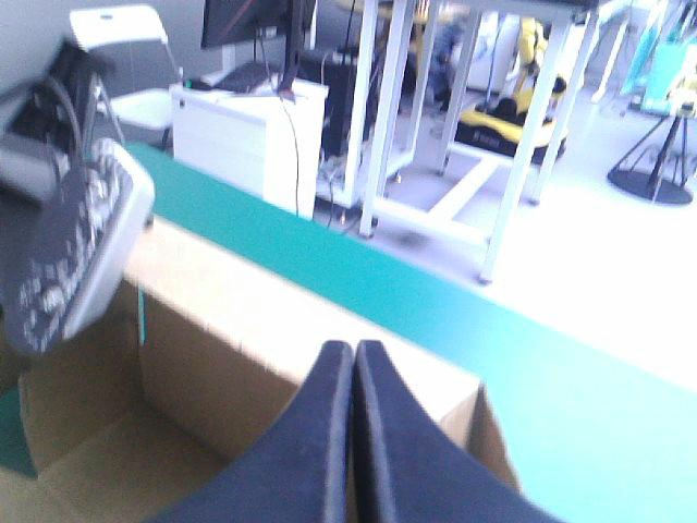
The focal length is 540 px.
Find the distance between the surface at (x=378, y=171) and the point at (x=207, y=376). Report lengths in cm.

178 cm.

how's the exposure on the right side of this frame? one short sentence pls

The right side is overexposed and looks washed out.

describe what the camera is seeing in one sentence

Dark gripper fingers hang over an open cardboard box on a green surface, with a grey device at the left and white table legs, a white cabinet and a yellow-and-black object in the background.

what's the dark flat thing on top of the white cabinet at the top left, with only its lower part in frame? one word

Monitor

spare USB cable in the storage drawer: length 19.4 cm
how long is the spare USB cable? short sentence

The spare USB cable is 19.4 cm long.

